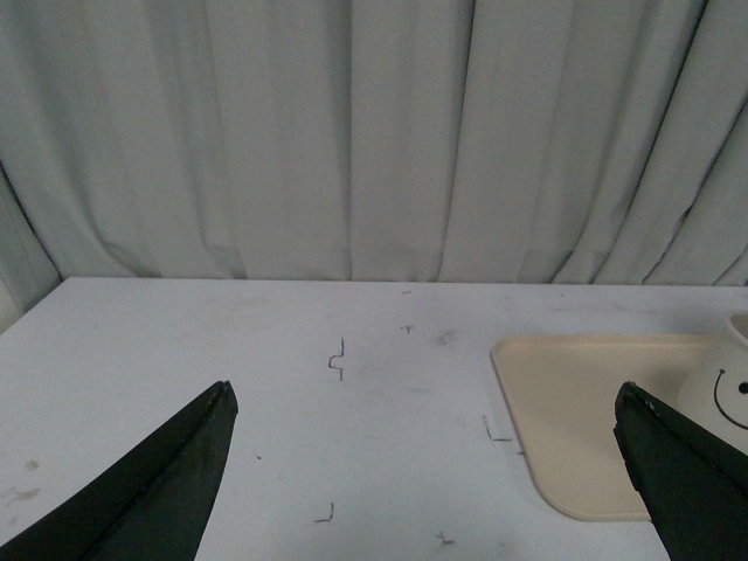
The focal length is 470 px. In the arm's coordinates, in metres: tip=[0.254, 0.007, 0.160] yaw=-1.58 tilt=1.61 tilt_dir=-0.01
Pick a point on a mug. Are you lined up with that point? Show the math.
Mug: at (713, 396)
Going straight down, the gripper lands: below the picture
Offset right in the picture ≈ 0.266 m
Offset up in the picture ≈ 0.202 m
Picture right, in the arm's axes = (cos(yaw), sin(yaw)) = (cos(-1.58), sin(-1.58)) = (-0.009, -1.000)
Picture up, in the arm's axes = (-sin(yaw), cos(yaw)) = (1.000, -0.009)
Move = offset right × picture right + offset up × picture up = 0.266 × (-0.009, -1.000) + 0.202 × (1.000, -0.009) = (0.200, -0.268) m
New position = tip + move = (0.254, 0.007) + (0.200, -0.268) = (0.454, -0.261) m
Length of the move = √(0.200² + (-0.268)²) = 0.334 m
Lined up (within 0.02 m)? 0.334 ≥ 0.02, so no
